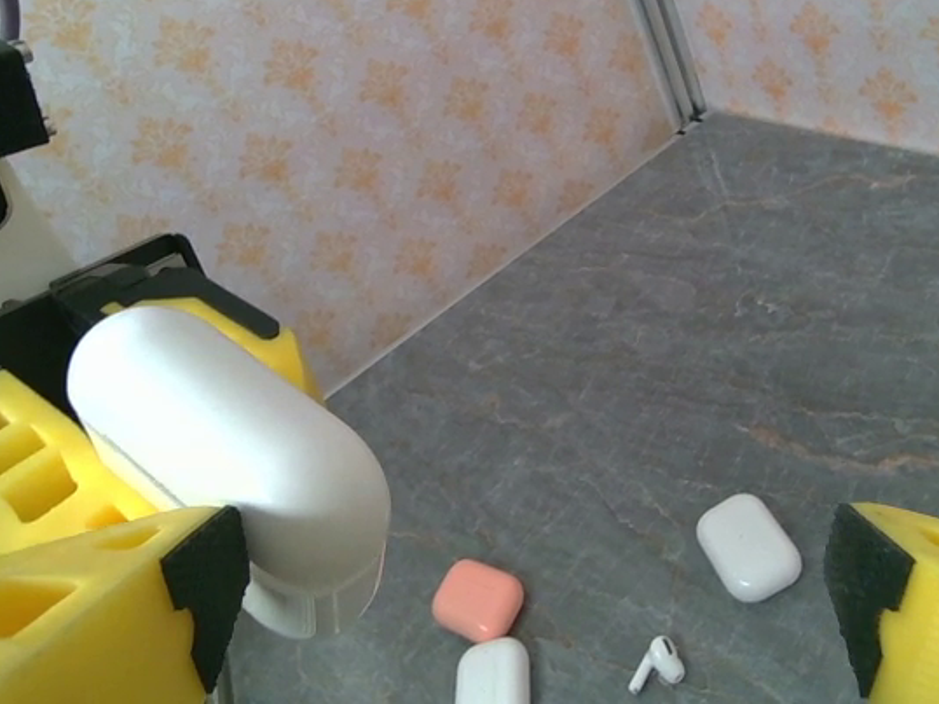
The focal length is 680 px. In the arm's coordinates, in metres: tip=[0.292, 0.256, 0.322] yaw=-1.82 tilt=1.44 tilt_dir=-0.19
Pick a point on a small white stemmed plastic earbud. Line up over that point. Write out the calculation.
Small white stemmed plastic earbud: pixel (662, 659)
Spot straight below the gripper: below the picture
Error right in the picture ≈ -0.053 m
Error up in the picture ≈ 0.127 m
Picture right, in the arm's axes = (cos(yaw), sin(yaw)) = (cos(-1.82), sin(-1.82)) = (-0.247, -0.969)
Picture up, in the arm's axes = (-sin(yaw), cos(yaw)) = (0.969, -0.247)
Move = error right · picture right + error up · picture up = -0.053 · (-0.247, -0.969) + 0.127 · (0.969, -0.247) = (0.136, 0.020) m
Target = tip + move = (0.292, 0.256) + (0.136, 0.020) = (0.428, 0.276) m
Length of the move = √(0.136² + 0.020²) = 0.137 m
Lined up already (within 0.02 m)? 0.137 ≥ 0.02, so no
